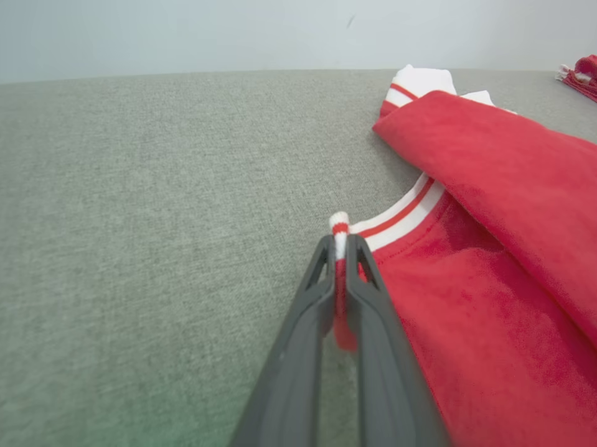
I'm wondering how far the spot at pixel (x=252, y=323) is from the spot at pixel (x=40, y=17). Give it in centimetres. Roughly 37.8 cm.
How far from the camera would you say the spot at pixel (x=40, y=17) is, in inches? It's about 11.5 in away.
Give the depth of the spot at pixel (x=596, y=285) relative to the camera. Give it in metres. About 0.086 m.
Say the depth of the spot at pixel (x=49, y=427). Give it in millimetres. 78 mm, roughly.
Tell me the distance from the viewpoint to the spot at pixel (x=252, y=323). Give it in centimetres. The camera is 9.7 cm from the spot at pixel (x=252, y=323).
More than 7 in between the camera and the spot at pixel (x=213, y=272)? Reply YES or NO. NO
